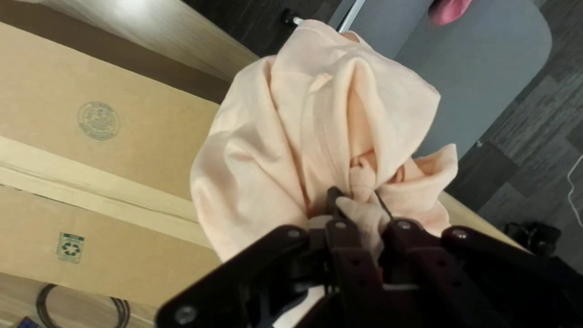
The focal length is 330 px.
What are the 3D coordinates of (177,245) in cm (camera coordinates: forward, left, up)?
(51.2, 17.6, -12.3)

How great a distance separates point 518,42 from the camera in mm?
1001

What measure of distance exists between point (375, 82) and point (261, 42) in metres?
1.31

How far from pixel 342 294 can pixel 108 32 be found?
2.393ft

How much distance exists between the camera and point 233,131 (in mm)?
177

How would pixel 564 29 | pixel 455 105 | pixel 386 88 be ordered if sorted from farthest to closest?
1. pixel 564 29
2. pixel 455 105
3. pixel 386 88

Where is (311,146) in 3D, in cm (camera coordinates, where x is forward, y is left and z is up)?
(15.8, -0.9, 0.9)

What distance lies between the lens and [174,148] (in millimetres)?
460

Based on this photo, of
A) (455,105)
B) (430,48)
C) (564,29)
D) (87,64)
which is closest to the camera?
(87,64)

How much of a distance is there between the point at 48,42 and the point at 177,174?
0.22m

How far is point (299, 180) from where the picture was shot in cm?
16.3

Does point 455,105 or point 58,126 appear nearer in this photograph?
point 58,126

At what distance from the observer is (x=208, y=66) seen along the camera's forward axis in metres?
0.69

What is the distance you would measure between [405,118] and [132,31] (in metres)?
0.66

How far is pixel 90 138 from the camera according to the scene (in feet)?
1.45

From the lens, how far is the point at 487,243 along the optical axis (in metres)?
0.11

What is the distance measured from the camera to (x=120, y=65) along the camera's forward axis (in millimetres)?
425

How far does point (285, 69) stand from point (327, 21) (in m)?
1.33

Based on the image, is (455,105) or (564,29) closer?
(455,105)

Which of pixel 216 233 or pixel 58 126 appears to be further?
pixel 58 126

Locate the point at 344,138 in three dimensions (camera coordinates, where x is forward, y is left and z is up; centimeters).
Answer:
(15.1, -2.3, 1.2)

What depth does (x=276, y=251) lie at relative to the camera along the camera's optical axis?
4.33 inches

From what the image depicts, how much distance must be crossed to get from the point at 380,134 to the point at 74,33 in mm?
536
